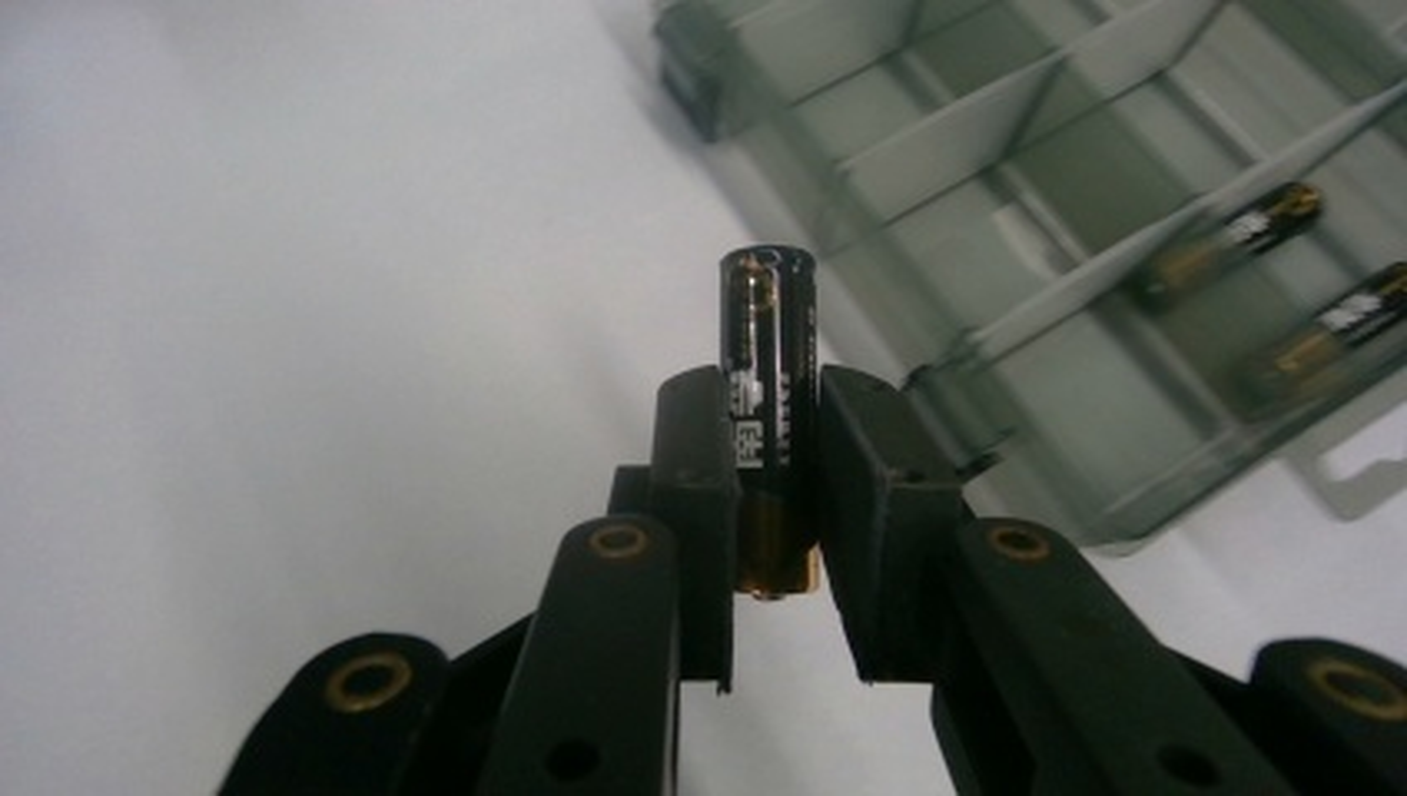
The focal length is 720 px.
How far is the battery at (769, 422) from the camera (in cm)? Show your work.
Actual size ≈ 4.9 cm
Edge pixels: (767, 246), (771, 598)
Apparent size = √((771 − 767)² + (598 − 246)²) = 352 px
Distance from the camera = focal length × actual size / apparent size = 720 × 4.9 / 352 = 10.0 cm
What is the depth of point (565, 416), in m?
0.19
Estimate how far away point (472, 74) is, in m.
0.23
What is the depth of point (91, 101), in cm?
22.6
